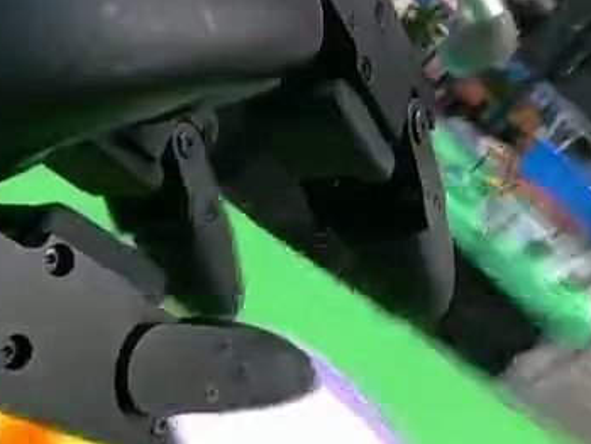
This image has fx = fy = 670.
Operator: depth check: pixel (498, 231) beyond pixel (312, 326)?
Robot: Yes.
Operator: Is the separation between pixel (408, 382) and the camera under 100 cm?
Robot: Yes.
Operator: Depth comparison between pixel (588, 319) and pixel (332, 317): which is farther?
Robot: pixel (588, 319)
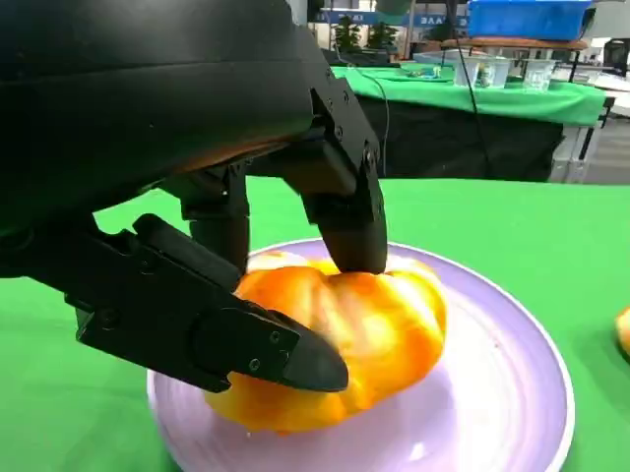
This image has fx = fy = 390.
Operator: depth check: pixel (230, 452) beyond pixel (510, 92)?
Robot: No.
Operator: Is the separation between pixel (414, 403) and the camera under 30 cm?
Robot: Yes.
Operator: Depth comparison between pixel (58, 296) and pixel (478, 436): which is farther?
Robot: pixel (58, 296)
